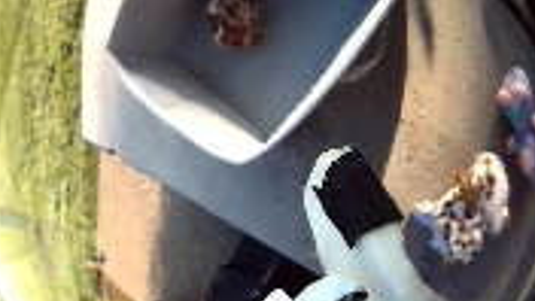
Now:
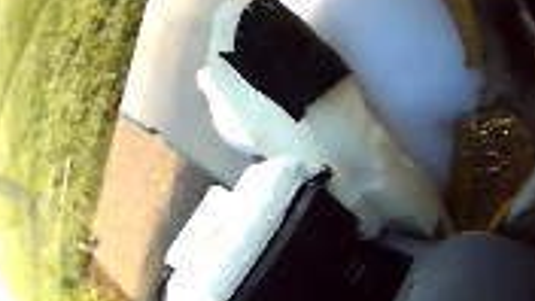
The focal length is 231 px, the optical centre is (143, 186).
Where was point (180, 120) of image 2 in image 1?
[129, 138]
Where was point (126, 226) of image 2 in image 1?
[126, 239]
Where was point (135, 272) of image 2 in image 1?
[142, 283]
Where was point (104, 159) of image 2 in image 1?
[96, 178]
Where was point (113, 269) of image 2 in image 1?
[123, 282]
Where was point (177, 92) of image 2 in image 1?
[121, 112]
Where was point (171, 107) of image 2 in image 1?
[120, 128]
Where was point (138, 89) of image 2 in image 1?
[91, 114]
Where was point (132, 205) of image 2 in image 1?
[128, 218]
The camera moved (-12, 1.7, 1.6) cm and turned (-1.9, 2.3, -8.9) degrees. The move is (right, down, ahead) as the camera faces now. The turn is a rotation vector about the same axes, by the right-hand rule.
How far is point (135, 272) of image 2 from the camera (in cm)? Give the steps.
In image 1: (142, 283)
Lens distortion: small
Without the rotation = (142, 283) rotated by (1.9, -2.3, 8.9) degrees = (119, 272)
Disparity in x = 119 - 135 = -16 px
Pixels from centre = 119 - 143 = -24 px
Depth = (focal length * move right - pixels from centre * move ahead) / disparity = (231 * (-12) - (-24) * 1.6) / (-16) = (-2772 - (-38.4)) / (-16) = -2733.6 / (-16) = 170.8 cm
